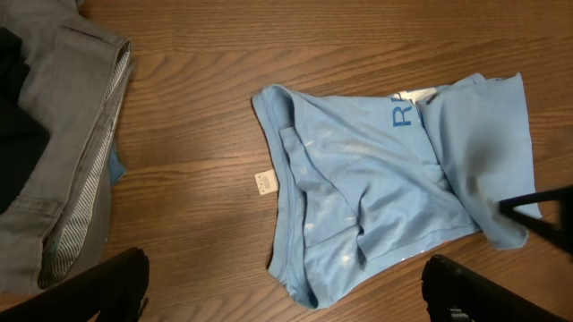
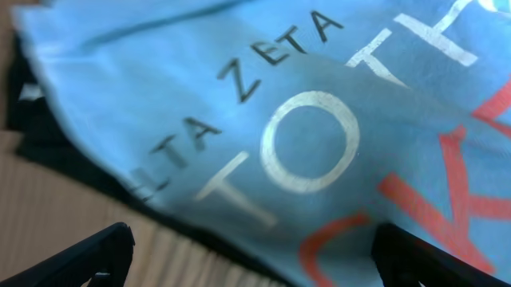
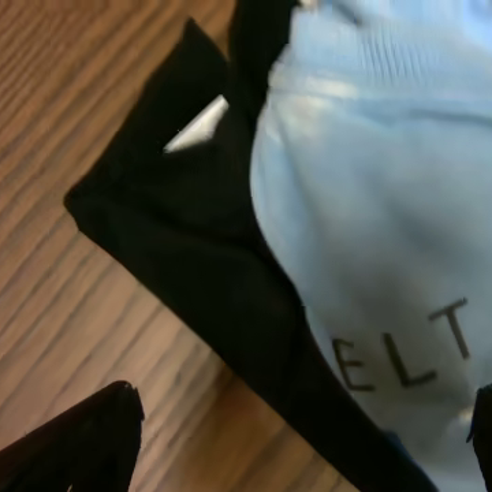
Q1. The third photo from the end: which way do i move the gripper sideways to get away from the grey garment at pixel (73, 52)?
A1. right

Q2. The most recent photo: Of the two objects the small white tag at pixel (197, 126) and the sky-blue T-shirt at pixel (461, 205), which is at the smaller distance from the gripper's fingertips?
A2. the sky-blue T-shirt

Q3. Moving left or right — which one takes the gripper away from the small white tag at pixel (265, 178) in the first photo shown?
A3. right

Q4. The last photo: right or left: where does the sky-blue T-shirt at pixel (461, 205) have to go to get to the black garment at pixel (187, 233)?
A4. left

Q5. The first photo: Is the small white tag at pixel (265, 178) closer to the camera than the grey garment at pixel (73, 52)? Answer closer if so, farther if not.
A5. farther

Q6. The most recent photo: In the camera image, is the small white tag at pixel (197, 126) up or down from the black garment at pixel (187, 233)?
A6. up

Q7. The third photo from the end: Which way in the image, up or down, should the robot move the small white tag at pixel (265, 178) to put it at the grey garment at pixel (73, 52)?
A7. up

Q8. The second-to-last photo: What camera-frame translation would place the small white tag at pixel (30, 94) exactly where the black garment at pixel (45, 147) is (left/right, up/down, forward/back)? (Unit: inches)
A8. 0.3 inches to the right, 1.3 inches down, 0.1 inches forward

